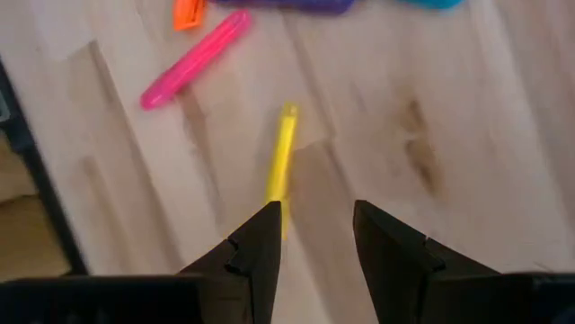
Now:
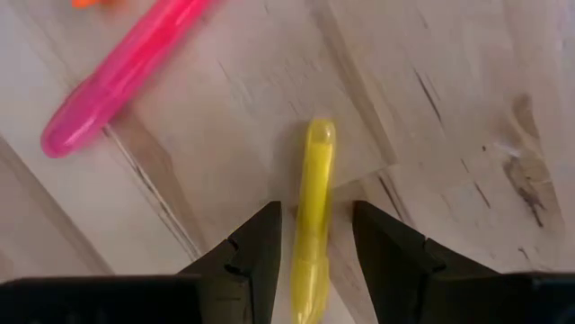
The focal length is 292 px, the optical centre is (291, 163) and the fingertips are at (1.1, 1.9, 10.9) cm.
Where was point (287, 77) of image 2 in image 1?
[275, 79]
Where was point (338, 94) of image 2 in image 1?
[302, 90]
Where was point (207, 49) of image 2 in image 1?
[236, 58]
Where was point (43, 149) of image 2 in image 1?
[139, 105]
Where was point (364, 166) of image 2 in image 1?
[316, 136]
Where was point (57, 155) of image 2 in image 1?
[145, 109]
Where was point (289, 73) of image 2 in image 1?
[277, 76]
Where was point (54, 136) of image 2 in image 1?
[146, 97]
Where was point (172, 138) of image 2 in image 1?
[209, 109]
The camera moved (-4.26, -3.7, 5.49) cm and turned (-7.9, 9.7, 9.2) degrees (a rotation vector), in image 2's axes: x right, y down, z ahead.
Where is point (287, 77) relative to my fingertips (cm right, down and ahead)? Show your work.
Match in image 1: (275, 79)
Lens distortion: small
With the camera's turn undone = (275, 79) rotated by (7.9, -9.7, -9.2) degrees = (205, 38)
Disparity in x = 205 − 287 = -82 px
Pixels from centre = 205 − 291 = -86 px
Depth = (focal length × move right − pixels from centre × move ahead) / disparity = (292 × (-4.26) − (-86) × 5.49) / (-82) = (-1243.92 − (-472.14)) / (-82) = -771.78 / (-82) = 9.4 cm
Right of the camera = (x − centre x) × depth / focal length = (287 − 291) × 9.4 / 292 = -0.1 cm
Down from the camera = (y − centre y) × depth / focal length = (77 − 163) × 9.4 / 292 = -2.8 cm
Offset = (right, down, depth) − fingertips = (-0.1, -2.8, 9.4) − (1.1, 1.9, 10.9) = (-1.2, -4.7, -1.5) cm
Would closing now pinch that exact spot? no
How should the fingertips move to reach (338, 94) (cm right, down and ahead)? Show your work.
Match in image 1: (302, 90)
Lens distortion: small
With the camera's turn undone = (302, 90) rotated by (7.9, -9.7, -9.2) degrees = (236, 48)
Disparity in x = 236 − 338 = -102 px
Pixels from centre = 236 − 291 = -55 px
Depth = (focal length × move right − pixels from centre × move ahead) / disparity = (292 × (-4.26) − (-55) × 5.49) / (-102) = (-1243.92 − (-301.95)) / (-102) = -941.97 / (-102) = 9.2 cm
Right of the camera = (x − centre x) × depth / focal length = (338 − 291) × 9.2 / 292 = 1.5 cm
Down from the camera = (y − centre y) × depth / focal length = (94 − 163) × 9.2 / 292 = -2.2 cm
Offset = (right, down, depth) − fingertips = (1.5, -2.2, 9.2) − (1.1, 1.9, 10.9) = (0.4, -4.1, -1.7) cm
Would closing now pinch that exact spot? no
